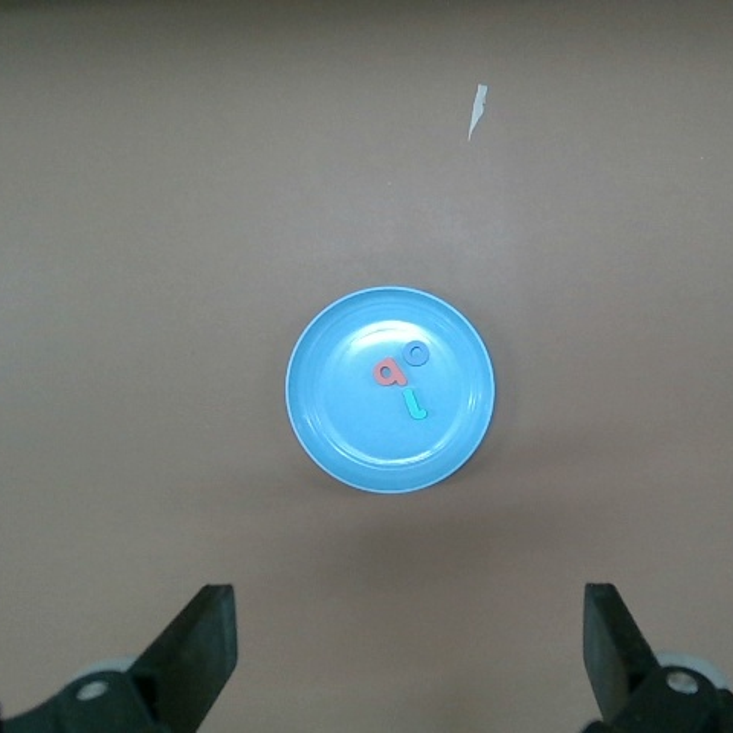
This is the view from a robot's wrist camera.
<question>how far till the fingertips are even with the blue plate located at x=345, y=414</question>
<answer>roughly 413 millimeters</answer>
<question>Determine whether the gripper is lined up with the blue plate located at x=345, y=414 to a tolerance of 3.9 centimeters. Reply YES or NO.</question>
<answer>NO</answer>
